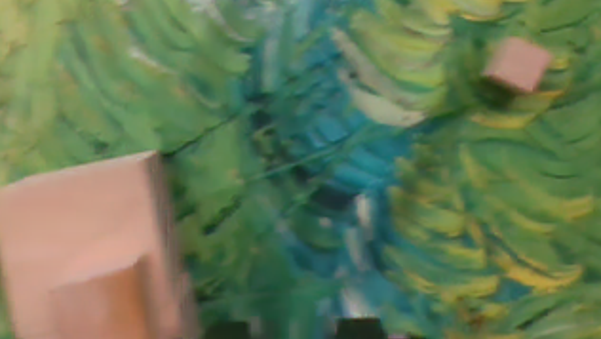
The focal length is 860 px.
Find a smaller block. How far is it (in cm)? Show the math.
Position in the image: (518, 65)
Endpoints: (495, 53), (542, 77)
Apparent size = √((542 - 495)² + (77 - 53)²) = 53 px
Actual size ≈ 2.4 cm
Depth = focal length · actual size / apparent size = 860 · 2.4 / 53 = 38.9 cm
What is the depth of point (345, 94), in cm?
40.4
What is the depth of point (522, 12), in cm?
40.9
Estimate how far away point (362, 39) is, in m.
0.405
